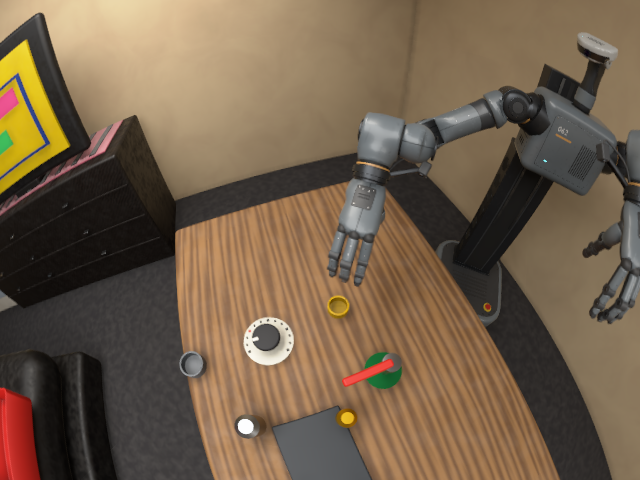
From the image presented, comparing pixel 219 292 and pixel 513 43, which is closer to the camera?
pixel 219 292

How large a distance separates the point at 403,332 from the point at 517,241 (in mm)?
1394

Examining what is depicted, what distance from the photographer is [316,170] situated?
217.0 centimetres

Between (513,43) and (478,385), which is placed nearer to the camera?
(478,385)

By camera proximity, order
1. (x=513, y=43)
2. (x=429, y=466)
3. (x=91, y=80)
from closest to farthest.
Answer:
(x=429, y=466) → (x=513, y=43) → (x=91, y=80)

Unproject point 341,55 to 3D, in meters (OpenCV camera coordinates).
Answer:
(0.155, -1.332, 1.583)

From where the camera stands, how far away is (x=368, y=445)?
395 millimetres

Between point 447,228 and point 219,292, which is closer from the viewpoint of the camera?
point 219,292

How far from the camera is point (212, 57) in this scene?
129.8 cm

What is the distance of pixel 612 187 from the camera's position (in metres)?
0.664

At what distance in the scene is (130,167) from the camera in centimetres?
114.6

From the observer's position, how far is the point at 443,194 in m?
1.985

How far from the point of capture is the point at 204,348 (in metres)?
0.521

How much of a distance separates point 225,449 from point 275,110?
1.948 meters

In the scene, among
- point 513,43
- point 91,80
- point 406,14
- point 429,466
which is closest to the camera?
point 429,466

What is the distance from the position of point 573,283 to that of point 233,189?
8.122 ft

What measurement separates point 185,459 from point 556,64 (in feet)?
8.770

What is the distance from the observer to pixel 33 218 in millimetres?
899

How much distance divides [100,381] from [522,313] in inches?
103.93

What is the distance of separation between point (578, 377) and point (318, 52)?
2.800m

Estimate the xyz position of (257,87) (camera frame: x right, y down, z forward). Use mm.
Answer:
(-431, -1051, 1579)

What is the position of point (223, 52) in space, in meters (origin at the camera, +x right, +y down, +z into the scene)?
(-0.611, -1.187, 1.301)

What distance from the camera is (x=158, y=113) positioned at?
1.417 meters
